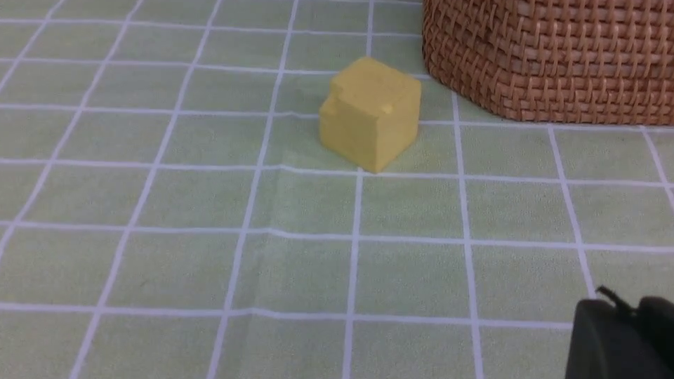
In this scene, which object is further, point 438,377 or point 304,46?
point 304,46

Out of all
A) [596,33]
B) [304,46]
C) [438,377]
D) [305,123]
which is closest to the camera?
[438,377]

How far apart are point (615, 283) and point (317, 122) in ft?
0.511

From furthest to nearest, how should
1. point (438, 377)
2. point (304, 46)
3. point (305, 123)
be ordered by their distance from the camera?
1. point (304, 46)
2. point (305, 123)
3. point (438, 377)

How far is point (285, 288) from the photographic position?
0.808 feet

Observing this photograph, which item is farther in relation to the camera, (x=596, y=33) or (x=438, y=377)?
(x=596, y=33)

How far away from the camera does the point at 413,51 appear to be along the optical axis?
359 mm

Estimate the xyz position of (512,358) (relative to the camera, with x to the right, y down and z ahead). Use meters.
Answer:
(0.063, 0.060, 0.224)

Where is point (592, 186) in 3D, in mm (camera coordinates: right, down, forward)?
(117, -1, 283)

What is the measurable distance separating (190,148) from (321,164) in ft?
0.205

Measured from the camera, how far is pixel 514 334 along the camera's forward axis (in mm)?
231

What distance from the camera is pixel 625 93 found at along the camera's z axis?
0.972 ft

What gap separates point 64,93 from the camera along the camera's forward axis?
0.331m

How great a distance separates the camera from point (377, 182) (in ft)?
0.941

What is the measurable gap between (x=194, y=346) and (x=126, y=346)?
24mm

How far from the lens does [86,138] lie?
0.308 m

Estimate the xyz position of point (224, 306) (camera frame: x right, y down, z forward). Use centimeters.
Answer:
(-4.2, 4.4, 24.2)

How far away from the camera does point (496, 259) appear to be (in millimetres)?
255

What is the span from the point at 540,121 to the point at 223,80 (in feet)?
0.545

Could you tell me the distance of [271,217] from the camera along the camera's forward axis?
10.70 inches

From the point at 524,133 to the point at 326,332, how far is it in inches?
5.79

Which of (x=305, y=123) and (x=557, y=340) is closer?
(x=557, y=340)

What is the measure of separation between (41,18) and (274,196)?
203 mm
